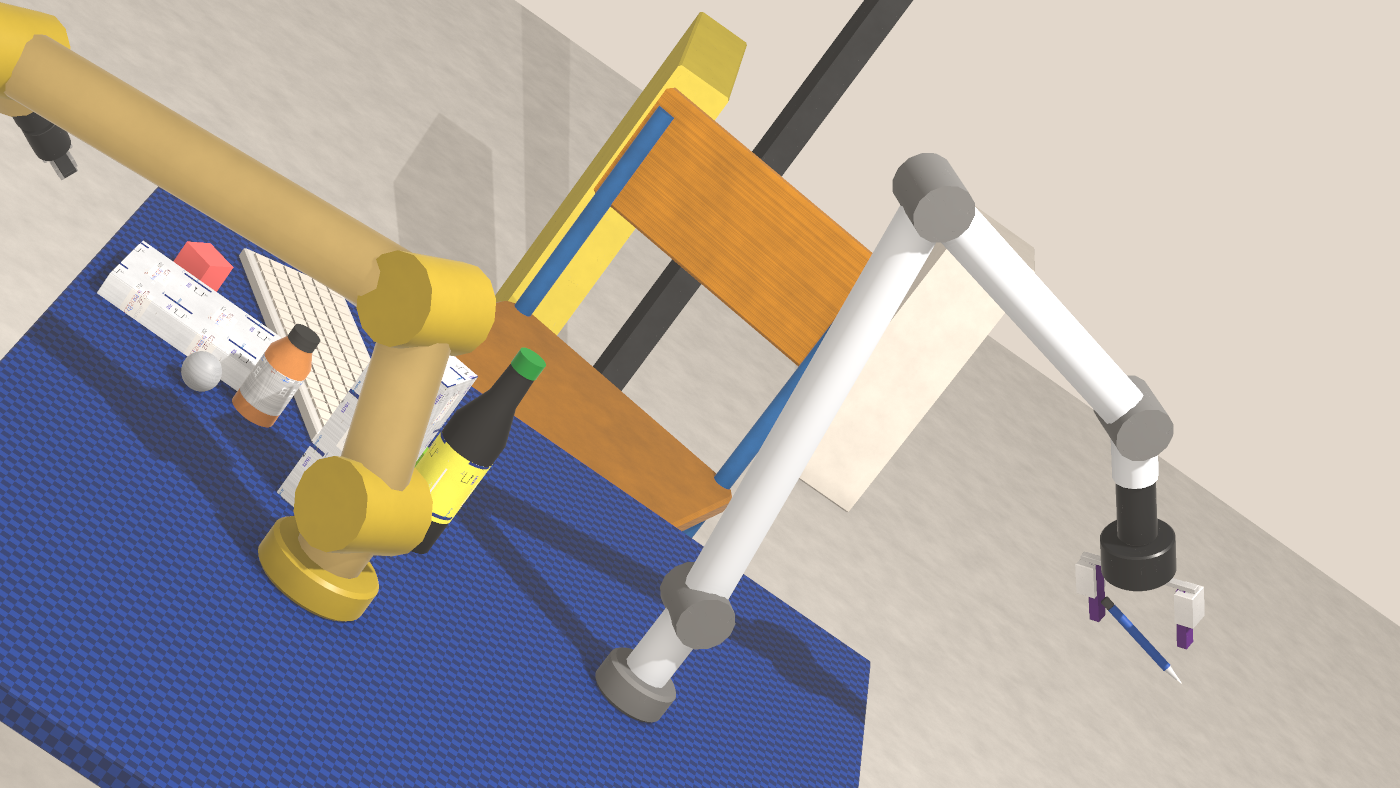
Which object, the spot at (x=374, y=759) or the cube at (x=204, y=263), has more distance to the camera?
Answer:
The cube at (x=204, y=263).
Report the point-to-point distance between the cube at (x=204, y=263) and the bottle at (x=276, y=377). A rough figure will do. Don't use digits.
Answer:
Twenty-three centimetres.
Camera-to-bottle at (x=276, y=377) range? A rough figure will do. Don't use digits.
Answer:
Three hundred thirty-one centimetres.
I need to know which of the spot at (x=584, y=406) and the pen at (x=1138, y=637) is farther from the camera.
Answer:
The spot at (x=584, y=406).
